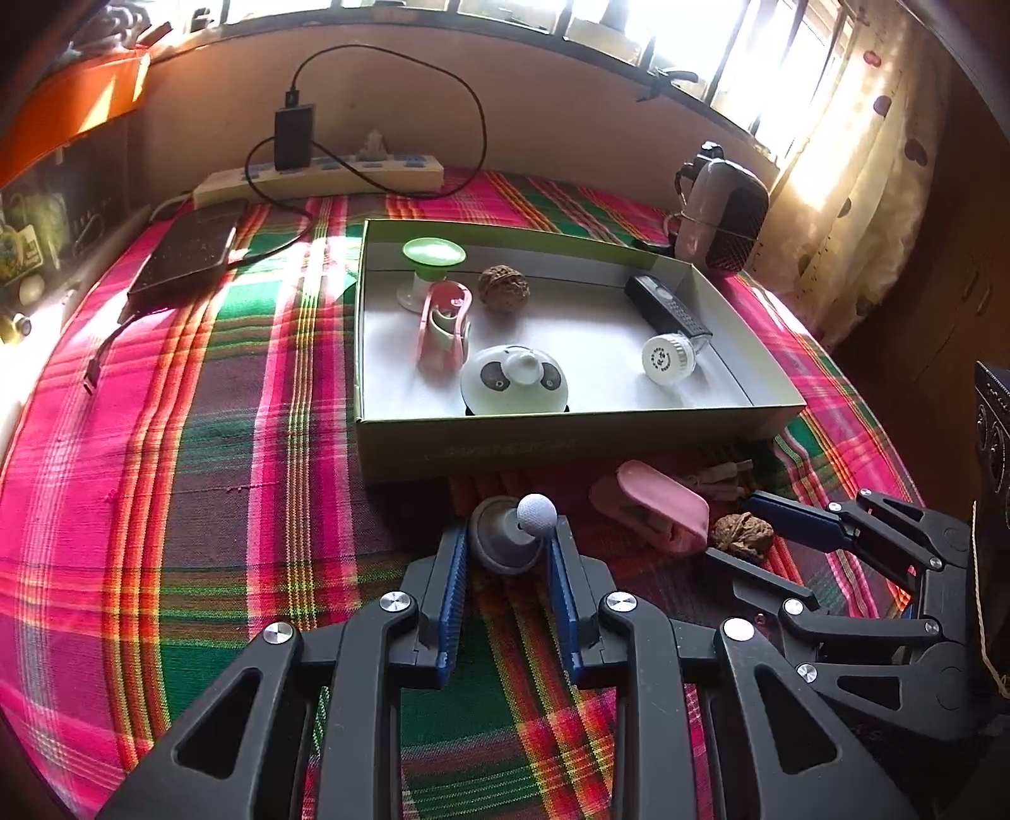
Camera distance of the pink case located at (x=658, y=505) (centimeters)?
12.5 centimeters
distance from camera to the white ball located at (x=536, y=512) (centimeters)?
10.4 centimeters
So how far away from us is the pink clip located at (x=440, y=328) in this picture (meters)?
0.170 meters
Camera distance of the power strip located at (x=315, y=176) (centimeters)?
27.2 centimeters
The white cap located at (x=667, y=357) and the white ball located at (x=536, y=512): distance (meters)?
0.133 meters
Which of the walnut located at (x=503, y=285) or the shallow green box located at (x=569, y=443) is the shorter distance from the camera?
the shallow green box
